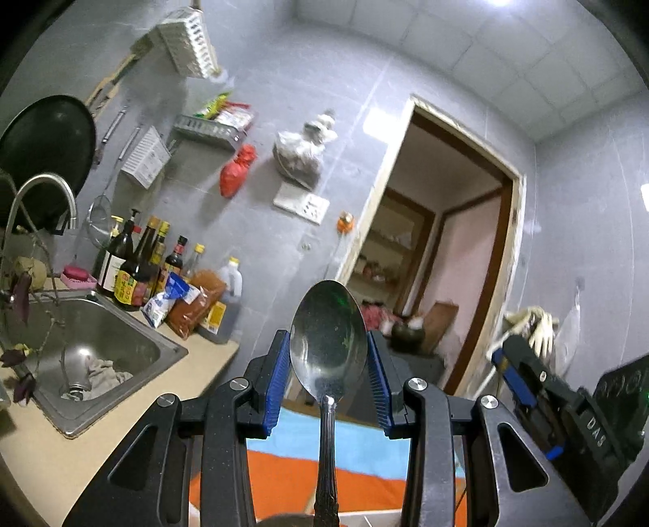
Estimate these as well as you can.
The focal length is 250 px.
**Question:** From the camera's viewpoint, is the wall socket at pixel [302, 207] closer in than the steel spoon at pixel [327, 337]? Answer yes or no.
**Answer:** No.

**Question:** Let me know the depth of the blue-white packet at pixel [168, 298]. Use cm. Leave out the unit.
**Answer:** 58.9

**Question:** Tell me the distance from the viewpoint to the spot at [225, 197]. Use cm. Leave out the unit.
**Answer:** 75.2

**Question:** I need to know: is the spot at [515, 226] over 70 cm from the camera? Answer yes or no.
**Answer:** Yes.

**Question:** Guess how far the brown jug at pixel [227, 300] is from the lens. Use cm. Leave out the unit.
**Answer:** 67.4

**Question:** Which object has the greater depth, the spot at [218, 363] or the spot at [482, 216]?
**Answer:** spot at [482, 216]

**Question:** Check which of the spot at [198, 312] and the spot at [271, 285] is farther from the camera.
**Answer:** spot at [271, 285]

